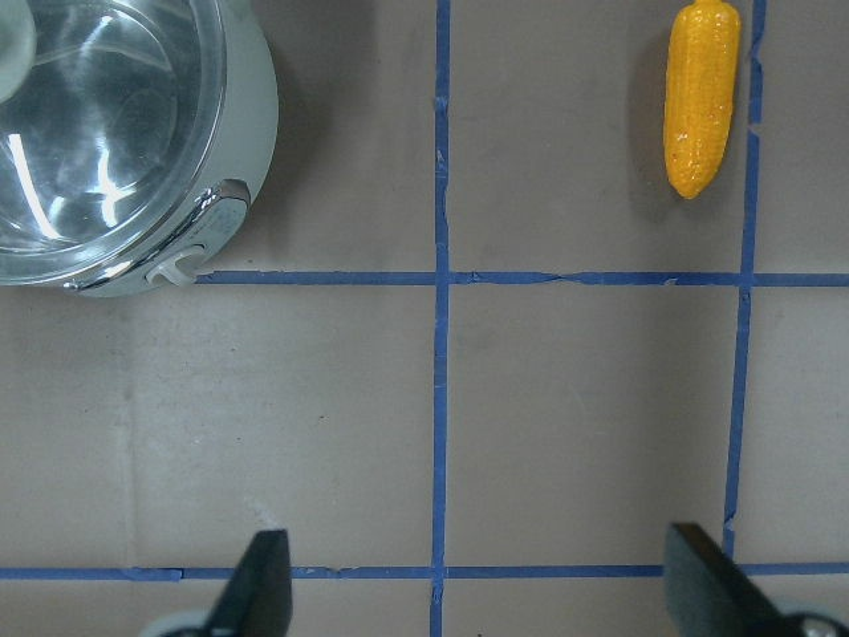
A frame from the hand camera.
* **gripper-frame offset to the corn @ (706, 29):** right 17.9 centimetres, up 23.2 centimetres, forward 28.1 centimetres
